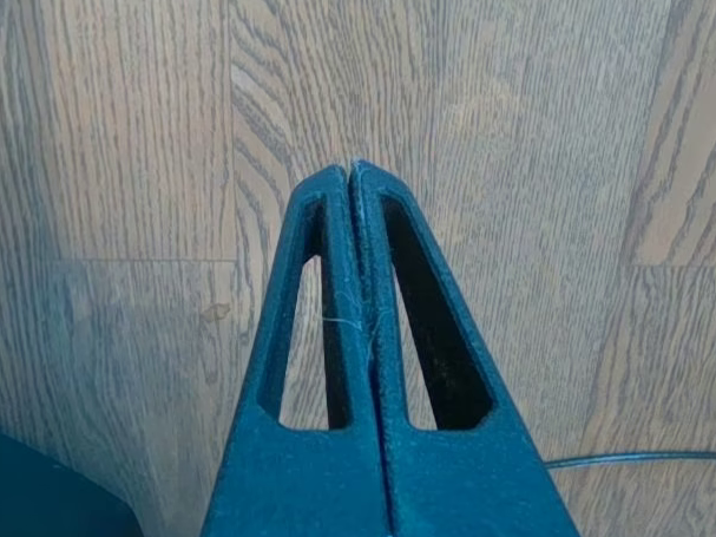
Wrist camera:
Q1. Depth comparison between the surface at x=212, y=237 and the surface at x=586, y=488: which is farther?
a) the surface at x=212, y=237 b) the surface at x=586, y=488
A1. b) the surface at x=586, y=488

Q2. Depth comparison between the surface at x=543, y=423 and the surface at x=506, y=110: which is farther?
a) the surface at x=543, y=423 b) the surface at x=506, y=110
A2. a) the surface at x=543, y=423

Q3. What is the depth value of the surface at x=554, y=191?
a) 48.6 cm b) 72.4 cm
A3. a) 48.6 cm

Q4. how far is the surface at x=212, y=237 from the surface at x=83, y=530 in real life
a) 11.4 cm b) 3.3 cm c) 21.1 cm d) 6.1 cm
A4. c) 21.1 cm

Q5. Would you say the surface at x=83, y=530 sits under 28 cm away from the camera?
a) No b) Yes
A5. a) No

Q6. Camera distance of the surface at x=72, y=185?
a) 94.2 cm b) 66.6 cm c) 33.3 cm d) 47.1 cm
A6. d) 47.1 cm

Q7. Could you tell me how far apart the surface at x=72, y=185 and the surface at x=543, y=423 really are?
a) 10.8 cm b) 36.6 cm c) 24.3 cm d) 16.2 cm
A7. b) 36.6 cm

